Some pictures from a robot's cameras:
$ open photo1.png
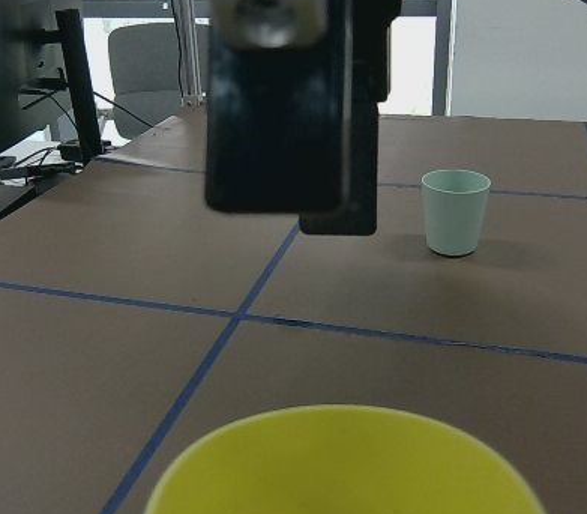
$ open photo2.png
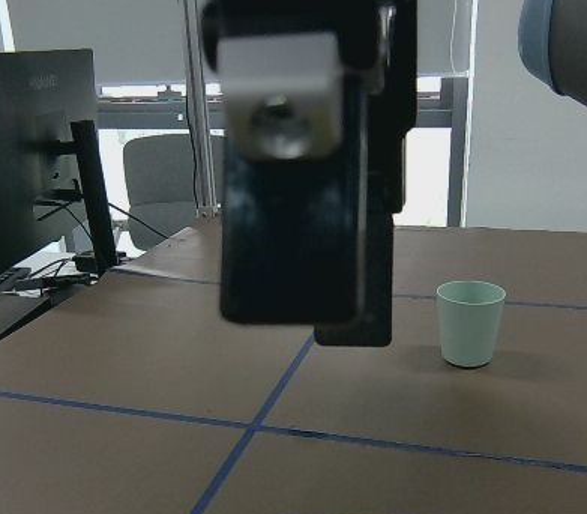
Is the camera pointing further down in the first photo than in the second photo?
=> yes
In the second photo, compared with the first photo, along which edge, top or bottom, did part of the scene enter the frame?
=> top
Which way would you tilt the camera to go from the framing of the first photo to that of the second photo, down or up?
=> up
